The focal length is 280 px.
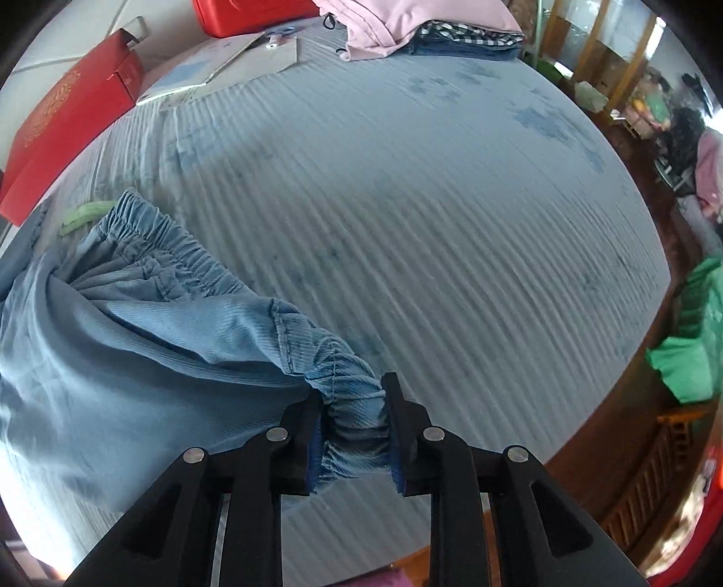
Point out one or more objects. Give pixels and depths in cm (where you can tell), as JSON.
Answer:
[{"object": "trousers", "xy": [118, 342], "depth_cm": 12.2}, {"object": "sheet", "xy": [429, 203], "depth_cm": 16.9}, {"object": "green cloth", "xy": [691, 342]}, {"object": "red box", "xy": [68, 118]}]

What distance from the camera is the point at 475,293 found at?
0.150 meters

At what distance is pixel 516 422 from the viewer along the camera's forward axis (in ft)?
0.416

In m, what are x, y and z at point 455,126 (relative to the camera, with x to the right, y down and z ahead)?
(0.086, -0.157, 0.195)

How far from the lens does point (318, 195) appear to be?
0.173m

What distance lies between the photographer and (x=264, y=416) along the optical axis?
12.5cm

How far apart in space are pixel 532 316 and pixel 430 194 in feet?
0.336

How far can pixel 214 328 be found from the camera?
11.0cm

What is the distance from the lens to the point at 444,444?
7.0 cm

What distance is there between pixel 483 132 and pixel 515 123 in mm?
55

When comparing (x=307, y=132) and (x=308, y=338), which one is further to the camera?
(x=307, y=132)

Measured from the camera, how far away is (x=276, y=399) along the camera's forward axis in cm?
12.7

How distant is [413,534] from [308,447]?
0.102m

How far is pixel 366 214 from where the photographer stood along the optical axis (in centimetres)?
16.7

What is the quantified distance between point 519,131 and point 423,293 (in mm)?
209

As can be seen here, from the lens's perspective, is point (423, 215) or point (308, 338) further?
point (423, 215)

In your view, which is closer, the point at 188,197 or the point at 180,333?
the point at 180,333

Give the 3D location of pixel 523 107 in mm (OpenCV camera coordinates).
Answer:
(189, -227, 212)
